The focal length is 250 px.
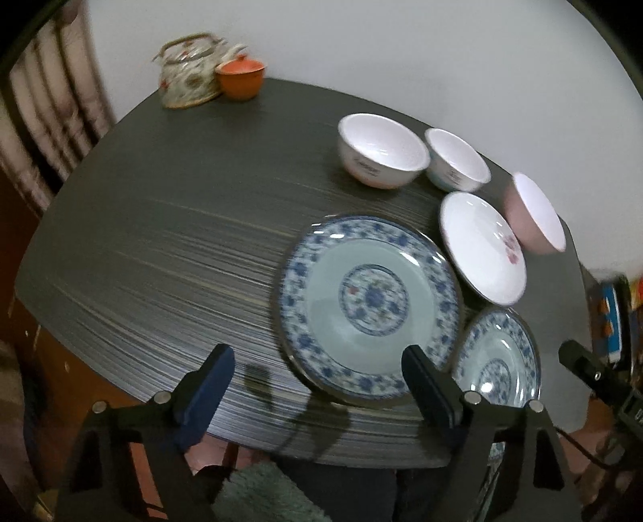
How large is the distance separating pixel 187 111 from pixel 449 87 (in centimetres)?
49.6

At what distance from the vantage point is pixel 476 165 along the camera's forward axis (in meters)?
0.326

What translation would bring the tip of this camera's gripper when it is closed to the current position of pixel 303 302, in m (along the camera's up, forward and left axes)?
(0.010, 0.105, 0.013)

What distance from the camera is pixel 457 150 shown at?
33.2 cm

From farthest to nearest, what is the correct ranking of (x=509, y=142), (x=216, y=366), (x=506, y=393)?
(x=509, y=142)
(x=506, y=393)
(x=216, y=366)

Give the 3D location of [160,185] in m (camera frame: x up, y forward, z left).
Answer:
(0.120, 0.265, 0.206)

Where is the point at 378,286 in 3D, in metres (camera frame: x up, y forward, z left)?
(-0.010, 0.256, -0.064)

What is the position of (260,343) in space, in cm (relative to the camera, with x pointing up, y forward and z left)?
(-6.1, 21.9, 5.2)

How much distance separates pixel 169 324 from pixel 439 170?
0.391 m

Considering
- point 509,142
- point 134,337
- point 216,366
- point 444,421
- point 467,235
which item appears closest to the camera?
point 444,421

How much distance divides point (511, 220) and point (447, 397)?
0.373 meters

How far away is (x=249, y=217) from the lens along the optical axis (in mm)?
268

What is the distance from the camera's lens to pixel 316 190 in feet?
0.976

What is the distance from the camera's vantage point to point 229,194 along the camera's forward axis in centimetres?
27.5

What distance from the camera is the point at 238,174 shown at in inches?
11.38

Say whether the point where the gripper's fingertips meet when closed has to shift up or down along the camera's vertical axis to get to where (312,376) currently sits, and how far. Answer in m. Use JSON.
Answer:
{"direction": "down", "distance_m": 0.052}

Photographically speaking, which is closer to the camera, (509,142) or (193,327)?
(193,327)

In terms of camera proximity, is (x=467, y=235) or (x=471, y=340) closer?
(x=471, y=340)

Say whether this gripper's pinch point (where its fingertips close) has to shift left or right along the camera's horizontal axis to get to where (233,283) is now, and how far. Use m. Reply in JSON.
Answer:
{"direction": "left", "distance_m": 0.082}

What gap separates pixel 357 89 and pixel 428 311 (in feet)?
1.457

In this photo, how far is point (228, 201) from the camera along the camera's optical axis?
27.1cm

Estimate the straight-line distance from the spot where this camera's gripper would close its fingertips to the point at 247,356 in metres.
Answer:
0.110

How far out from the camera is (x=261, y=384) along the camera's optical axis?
20.6 centimetres

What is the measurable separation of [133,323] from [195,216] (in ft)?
0.452

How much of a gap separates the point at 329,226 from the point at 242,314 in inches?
5.05

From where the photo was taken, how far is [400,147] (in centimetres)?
31.0

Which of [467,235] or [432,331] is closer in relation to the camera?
[432,331]
